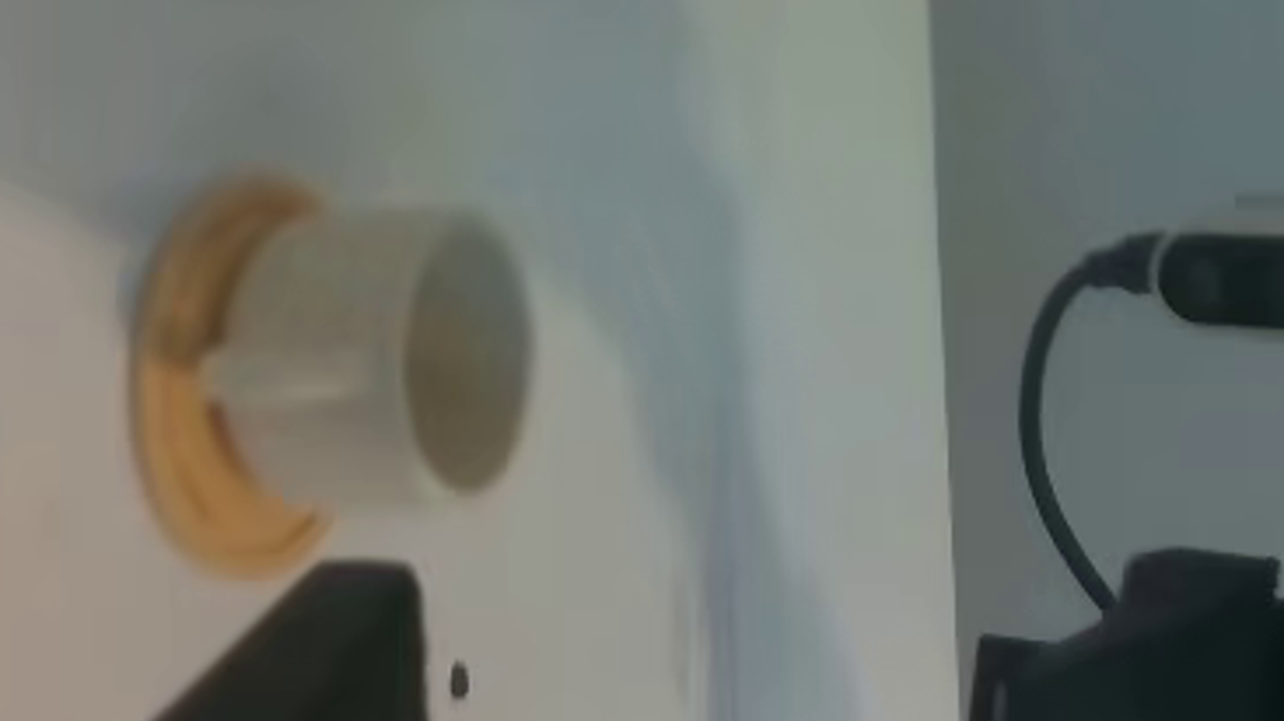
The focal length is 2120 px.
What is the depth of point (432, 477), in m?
0.373
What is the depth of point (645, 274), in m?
0.522
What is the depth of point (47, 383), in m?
0.316
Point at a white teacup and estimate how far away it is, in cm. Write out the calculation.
Pixel: (372, 365)
Edge pixels: (367, 211), (367, 505)
Size in pixels = 505 − 211 = 294 px
True size ≈ 5.2 cm
Depth = focal length × true size ÷ size in pixels = 2120 × 5.2 ÷ 294 = 37.5 cm
